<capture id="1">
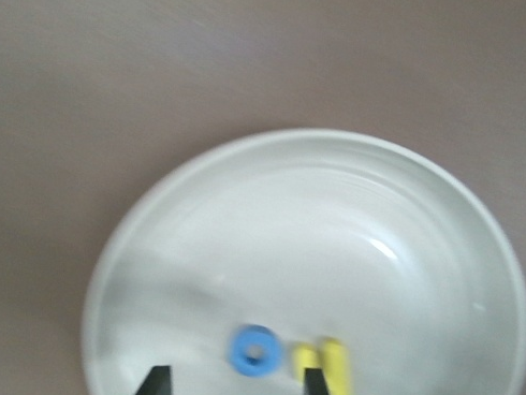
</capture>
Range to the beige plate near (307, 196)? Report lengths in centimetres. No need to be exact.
That's 19cm.
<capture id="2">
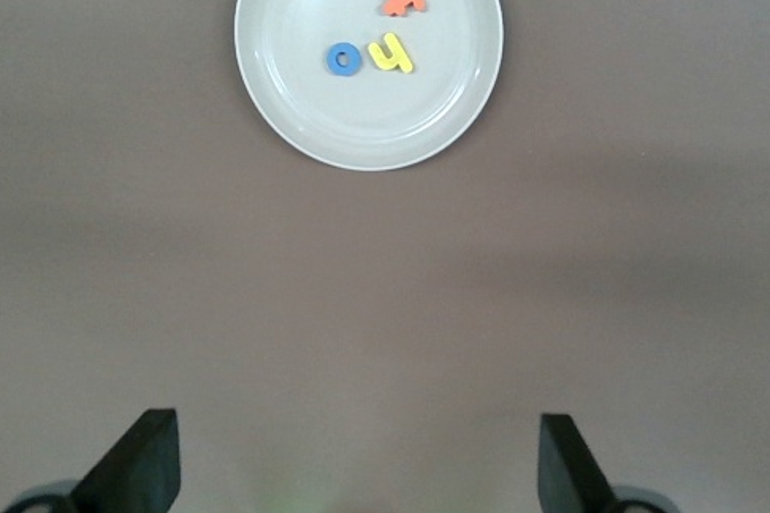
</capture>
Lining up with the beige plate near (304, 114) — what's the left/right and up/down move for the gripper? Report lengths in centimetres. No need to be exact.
Jog 6cm left and 9cm up.
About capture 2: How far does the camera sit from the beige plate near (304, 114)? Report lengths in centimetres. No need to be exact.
48cm, roughly.
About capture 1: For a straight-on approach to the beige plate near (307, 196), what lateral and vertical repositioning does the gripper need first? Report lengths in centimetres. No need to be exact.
Jog 3cm right and 8cm up.
